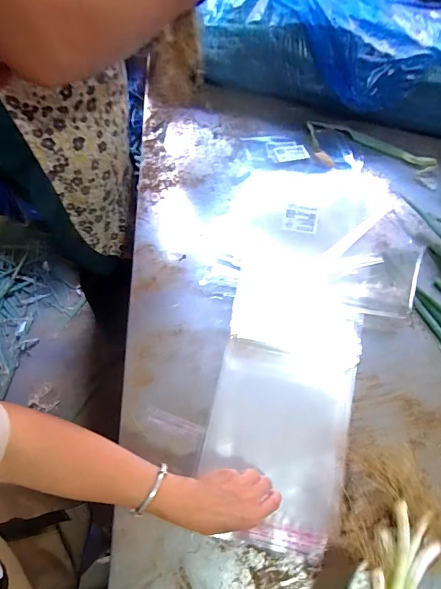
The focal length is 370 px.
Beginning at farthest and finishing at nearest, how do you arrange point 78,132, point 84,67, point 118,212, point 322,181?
point 118,212 → point 322,181 → point 78,132 → point 84,67

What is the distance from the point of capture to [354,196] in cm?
71.8

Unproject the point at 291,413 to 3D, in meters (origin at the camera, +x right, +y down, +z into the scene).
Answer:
(0.105, 0.180, 0.527)

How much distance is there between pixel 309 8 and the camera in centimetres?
75.0

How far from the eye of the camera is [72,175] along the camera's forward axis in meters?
0.709

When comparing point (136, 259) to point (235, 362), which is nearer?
point (235, 362)

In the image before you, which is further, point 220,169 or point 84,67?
point 220,169

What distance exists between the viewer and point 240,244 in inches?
26.78

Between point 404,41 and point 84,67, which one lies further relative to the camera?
point 404,41

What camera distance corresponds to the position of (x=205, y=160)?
30.96 inches

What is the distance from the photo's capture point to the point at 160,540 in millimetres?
452

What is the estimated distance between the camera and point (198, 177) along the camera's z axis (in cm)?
76.5

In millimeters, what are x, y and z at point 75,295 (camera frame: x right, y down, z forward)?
(-614, 26, 1586)

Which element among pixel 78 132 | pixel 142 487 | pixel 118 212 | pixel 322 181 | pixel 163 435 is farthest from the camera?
pixel 118 212

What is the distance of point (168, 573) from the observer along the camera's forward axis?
0.431m

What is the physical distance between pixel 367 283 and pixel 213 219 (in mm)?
293

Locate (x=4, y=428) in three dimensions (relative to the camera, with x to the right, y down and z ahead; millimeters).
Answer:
(-190, 119, 303)

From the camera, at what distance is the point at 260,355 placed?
0.569 metres

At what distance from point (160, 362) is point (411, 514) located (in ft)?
1.319

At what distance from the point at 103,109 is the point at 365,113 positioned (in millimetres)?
473

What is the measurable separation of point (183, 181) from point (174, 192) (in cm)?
2.8

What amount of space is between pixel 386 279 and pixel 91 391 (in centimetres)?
114.5

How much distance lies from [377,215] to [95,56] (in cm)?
49.0
